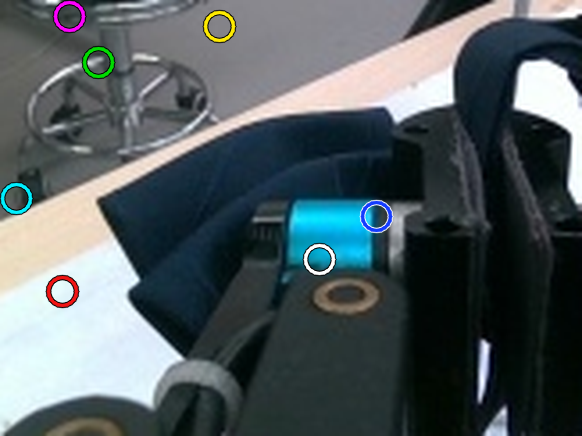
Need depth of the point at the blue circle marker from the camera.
8.7 centimeters
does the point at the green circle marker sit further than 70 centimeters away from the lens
Yes
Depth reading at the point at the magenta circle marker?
112.6 centimeters
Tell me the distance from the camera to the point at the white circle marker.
8.6 centimeters
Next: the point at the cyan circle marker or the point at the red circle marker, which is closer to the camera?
The point at the red circle marker
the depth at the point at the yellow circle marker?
194.6 centimeters
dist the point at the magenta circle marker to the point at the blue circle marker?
112.4 centimeters
